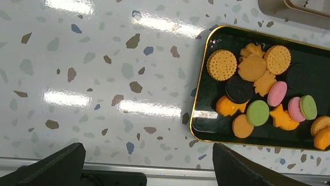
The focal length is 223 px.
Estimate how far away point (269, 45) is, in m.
0.366
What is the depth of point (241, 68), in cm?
34.6
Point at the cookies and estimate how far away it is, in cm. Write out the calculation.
Location: (259, 91)
Opposite edges: (257, 92), (271, 73)
Size in the image = √((271 − 257)² + (92 − 73)²) = 24 px
Real size ≈ 3.8 cm
Distance = focal length × real size / size in the image = 223 × 3.8 / 24 = 35.3 cm
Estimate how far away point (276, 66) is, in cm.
36.5
